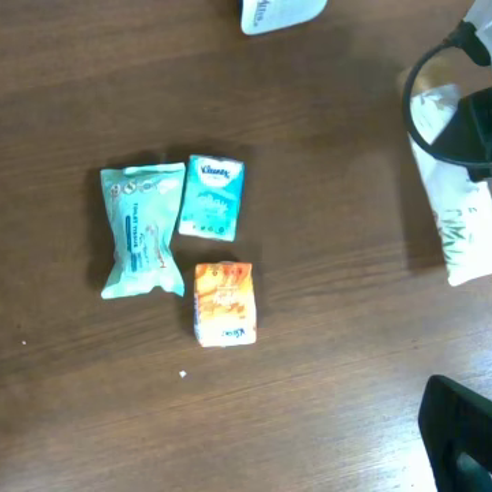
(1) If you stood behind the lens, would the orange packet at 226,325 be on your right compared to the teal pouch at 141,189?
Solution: Yes
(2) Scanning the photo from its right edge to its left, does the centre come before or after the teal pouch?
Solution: Before
